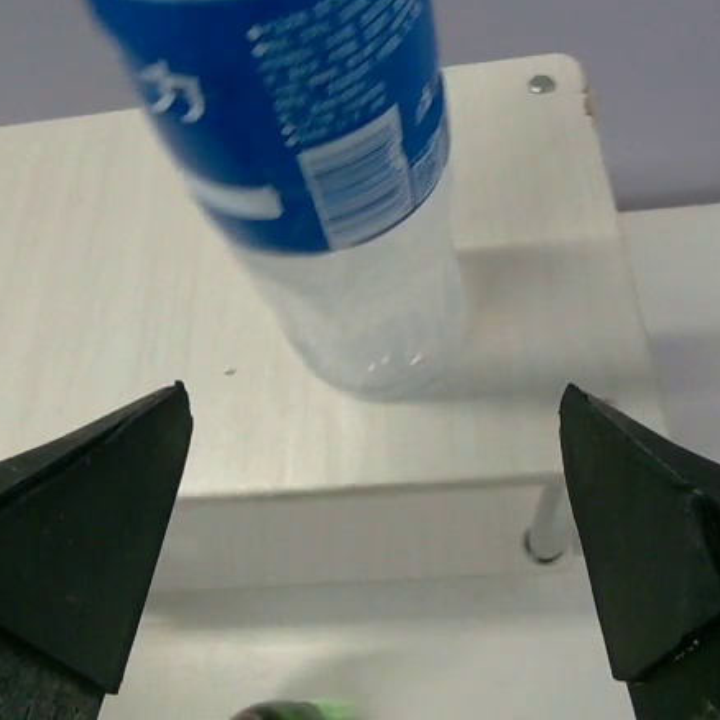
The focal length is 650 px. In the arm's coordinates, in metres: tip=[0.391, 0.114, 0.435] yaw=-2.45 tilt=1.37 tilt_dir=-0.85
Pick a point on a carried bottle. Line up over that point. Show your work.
Carried bottle: pixel (276, 46)
Going straight down, the gripper lands at: (416, 492)
Offset right in the image ≈ -0.004 m
Offset up in the image ≈ 0.034 m
Image right, in the arm's axes = (cos(yaw), sin(yaw)) = (cos(-2.45), sin(-2.45)) = (-0.770, -0.638)
Image up, in the arm's axes = (-sin(yaw), cos(yaw)) = (0.638, -0.770)
Move = offset right × image right + offset up × image up = -0.004 × (-0.770, -0.638) + 0.034 × (0.638, -0.770) = (0.025, -0.024) m
Goal = tip + move = (0.391, 0.114) + (0.025, -0.024) = (0.416, 0.090) m
Length of the move = √(0.025² + (-0.024)²) = 0.035 m
Lined up to begin with (within 0.02 m)? 0.035 ≥ 0.02, so no
